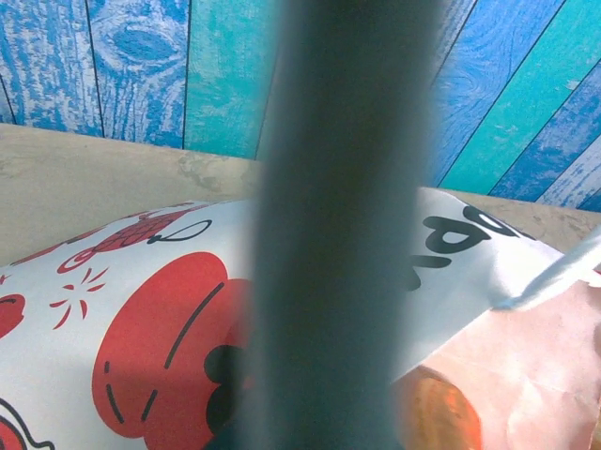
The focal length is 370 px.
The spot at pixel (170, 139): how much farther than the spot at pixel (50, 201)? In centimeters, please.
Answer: around 10.7 cm
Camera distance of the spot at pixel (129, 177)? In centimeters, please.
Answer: around 40.4 cm
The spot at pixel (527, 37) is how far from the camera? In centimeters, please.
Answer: around 41.1 cm
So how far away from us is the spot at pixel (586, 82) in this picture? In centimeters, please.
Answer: around 46.0 cm
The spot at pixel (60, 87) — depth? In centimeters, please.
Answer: around 40.4 cm
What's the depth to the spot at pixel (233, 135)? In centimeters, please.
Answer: around 47.1 cm
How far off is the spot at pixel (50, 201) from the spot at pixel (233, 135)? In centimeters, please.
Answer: around 21.6 cm
